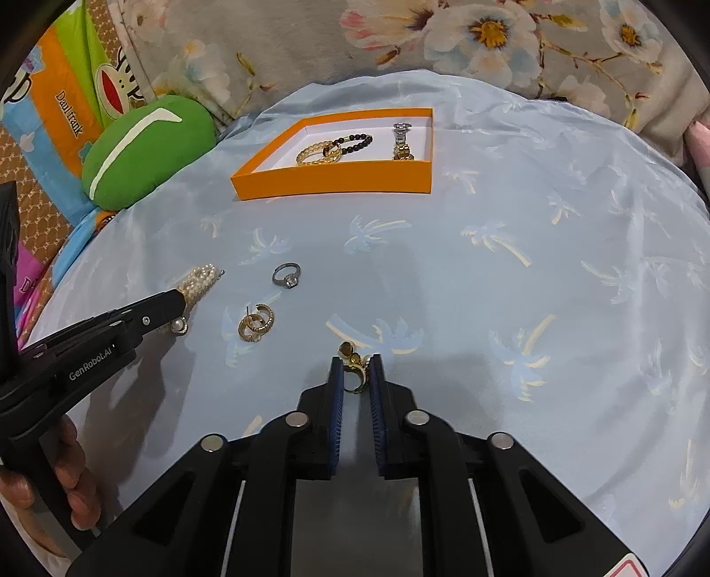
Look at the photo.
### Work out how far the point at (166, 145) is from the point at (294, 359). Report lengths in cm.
They're about 58.2 cm apart.

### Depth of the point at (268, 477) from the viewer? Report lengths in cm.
Somewhere near 5.2 cm.

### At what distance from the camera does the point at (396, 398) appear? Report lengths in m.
The camera is 0.090 m from the point at (396, 398).

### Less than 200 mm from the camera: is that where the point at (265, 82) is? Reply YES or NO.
NO

